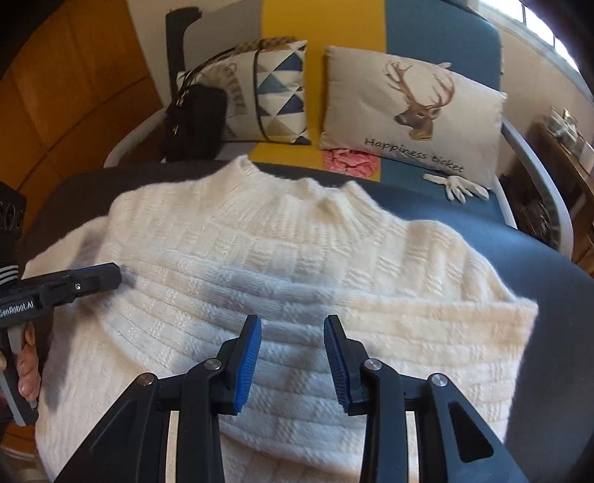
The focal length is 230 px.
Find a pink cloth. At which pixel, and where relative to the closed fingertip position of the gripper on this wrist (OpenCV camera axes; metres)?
(349, 162), offset (0.146, -0.289, 0.414)

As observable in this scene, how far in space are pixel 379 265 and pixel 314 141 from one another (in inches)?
23.08

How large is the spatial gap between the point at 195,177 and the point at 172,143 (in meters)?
0.493

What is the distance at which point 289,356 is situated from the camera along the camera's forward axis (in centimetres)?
12.9

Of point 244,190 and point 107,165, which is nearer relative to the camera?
point 244,190

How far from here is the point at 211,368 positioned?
7.4 cm

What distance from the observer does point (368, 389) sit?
0.226ft

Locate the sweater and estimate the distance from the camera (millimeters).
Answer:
(297, 268), 175 millimeters

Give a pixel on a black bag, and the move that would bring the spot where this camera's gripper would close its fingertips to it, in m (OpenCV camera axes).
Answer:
(197, 123), offset (-0.269, -0.420, 0.390)

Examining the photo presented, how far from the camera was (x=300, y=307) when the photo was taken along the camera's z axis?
0.145 meters

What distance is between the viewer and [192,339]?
138mm

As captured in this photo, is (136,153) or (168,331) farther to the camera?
(136,153)

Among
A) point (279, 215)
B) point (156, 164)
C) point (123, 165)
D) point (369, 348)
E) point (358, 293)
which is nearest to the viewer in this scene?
point (369, 348)

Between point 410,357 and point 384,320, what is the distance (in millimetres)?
30

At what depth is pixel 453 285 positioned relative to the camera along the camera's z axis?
15.0 cm

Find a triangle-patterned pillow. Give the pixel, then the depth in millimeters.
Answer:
[275,93], 510 millimeters

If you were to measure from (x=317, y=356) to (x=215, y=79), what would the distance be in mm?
784

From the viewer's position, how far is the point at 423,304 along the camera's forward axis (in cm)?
13.8

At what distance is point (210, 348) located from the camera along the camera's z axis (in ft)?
0.441

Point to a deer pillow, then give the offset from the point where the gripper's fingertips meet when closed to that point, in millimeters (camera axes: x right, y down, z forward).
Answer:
(408, 112), offset (280, -392, 285)

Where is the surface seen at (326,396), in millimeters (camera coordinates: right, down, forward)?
(20, 79, 114)

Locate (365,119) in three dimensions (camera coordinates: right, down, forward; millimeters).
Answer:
(184, -353, 476)
